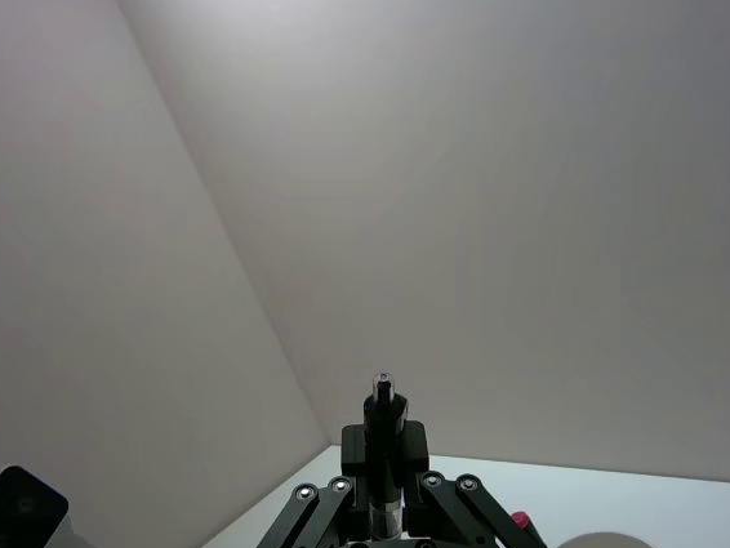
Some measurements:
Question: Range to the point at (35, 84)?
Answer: 28.5 in

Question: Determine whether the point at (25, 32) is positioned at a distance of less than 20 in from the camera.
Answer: no

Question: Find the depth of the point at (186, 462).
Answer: 31.4 in

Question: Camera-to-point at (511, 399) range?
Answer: 26.2 in

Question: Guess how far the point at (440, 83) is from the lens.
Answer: 21.6 in

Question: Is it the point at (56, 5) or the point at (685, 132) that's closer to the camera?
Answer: the point at (685, 132)

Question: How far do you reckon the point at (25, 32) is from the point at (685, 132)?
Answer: 33.0 in

